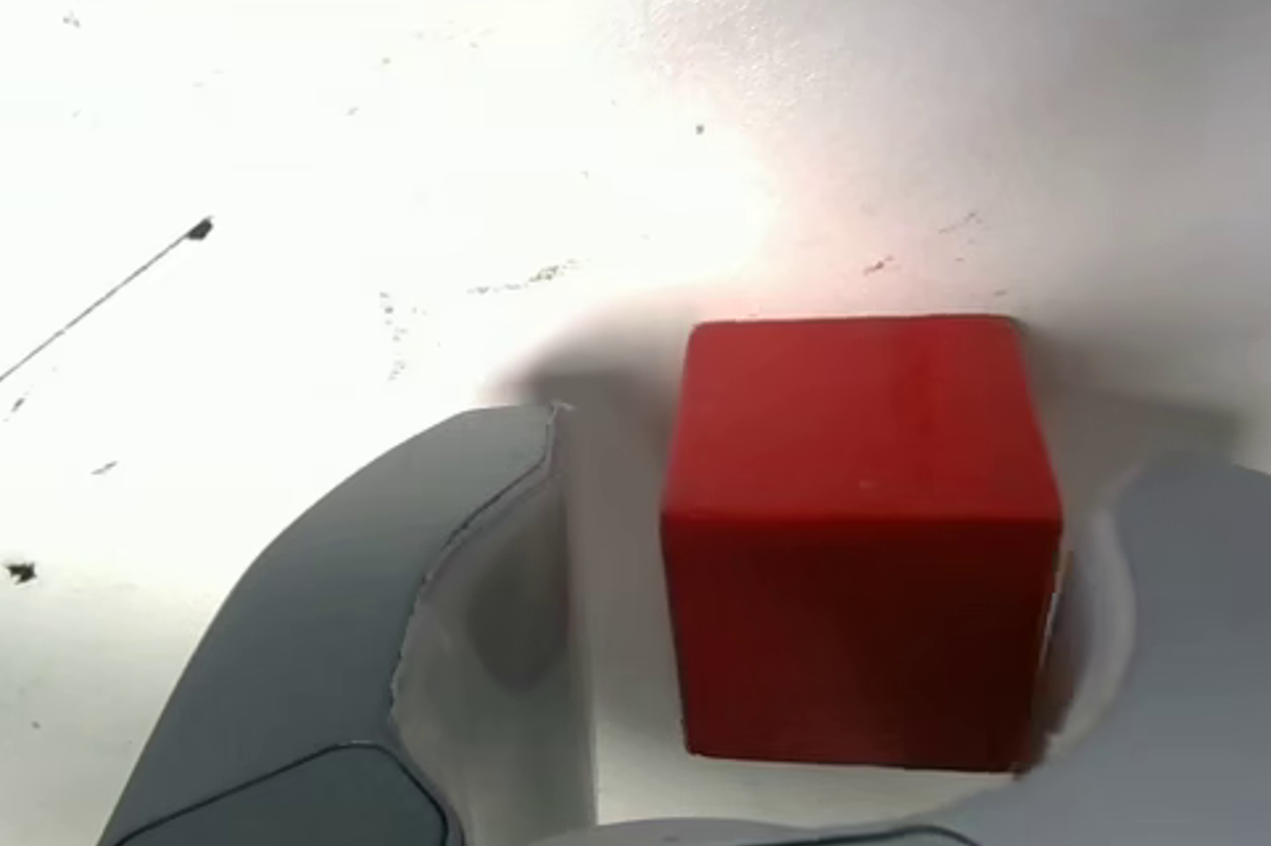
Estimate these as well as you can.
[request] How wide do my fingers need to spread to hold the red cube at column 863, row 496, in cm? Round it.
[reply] Around 4 centimeters
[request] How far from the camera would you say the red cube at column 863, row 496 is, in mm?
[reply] Around 102 millimeters
